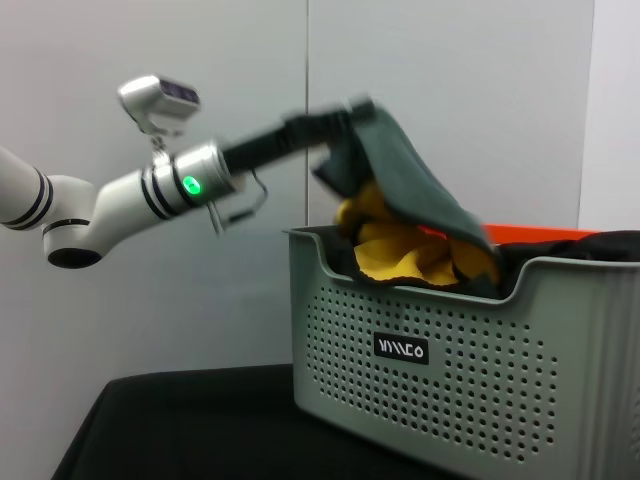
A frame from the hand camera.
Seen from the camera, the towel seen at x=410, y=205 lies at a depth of 486 mm.
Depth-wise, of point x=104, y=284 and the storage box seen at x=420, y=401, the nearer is the storage box seen at x=420, y=401.
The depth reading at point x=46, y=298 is 736 mm.
